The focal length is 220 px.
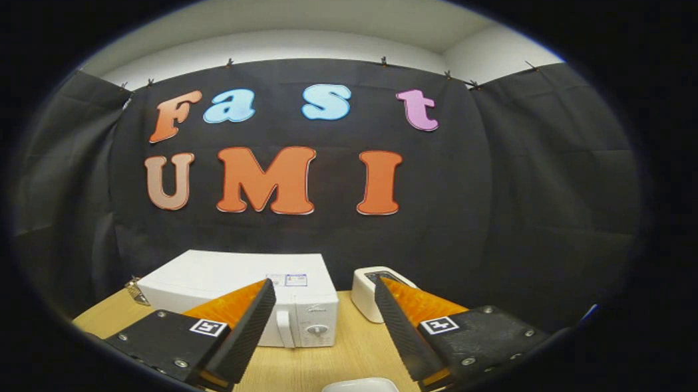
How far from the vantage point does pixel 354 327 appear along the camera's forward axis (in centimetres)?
53.3

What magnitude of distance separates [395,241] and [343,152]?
1.550 feet

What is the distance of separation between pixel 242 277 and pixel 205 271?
11.2 centimetres

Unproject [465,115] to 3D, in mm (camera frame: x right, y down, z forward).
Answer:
(631, -496, 967)

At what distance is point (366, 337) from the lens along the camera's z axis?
481 millimetres

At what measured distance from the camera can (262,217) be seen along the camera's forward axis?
0.796 m

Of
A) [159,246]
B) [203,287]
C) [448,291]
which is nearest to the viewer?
[203,287]

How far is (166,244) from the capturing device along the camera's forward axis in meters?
0.714

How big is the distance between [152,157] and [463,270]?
1666 mm

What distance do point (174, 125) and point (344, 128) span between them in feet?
2.598

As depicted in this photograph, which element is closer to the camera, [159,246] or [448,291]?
[159,246]

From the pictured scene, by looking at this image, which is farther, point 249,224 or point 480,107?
point 480,107

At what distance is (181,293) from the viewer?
28.6 cm

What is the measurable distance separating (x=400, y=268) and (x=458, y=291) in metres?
0.419

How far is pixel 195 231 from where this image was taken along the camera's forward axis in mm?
745

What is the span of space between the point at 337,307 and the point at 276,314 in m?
0.121

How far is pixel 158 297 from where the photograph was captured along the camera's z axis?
0.891ft

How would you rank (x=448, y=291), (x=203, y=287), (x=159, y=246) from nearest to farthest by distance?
(x=203, y=287)
(x=159, y=246)
(x=448, y=291)

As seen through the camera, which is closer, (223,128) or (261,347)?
(261,347)

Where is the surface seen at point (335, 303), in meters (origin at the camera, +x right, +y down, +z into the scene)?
(-0.021, 0.223, 0.350)

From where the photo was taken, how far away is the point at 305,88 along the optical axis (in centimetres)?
82.3

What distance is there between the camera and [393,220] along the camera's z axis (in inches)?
34.81

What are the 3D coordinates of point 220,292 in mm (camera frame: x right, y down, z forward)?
(-249, 217, 334)
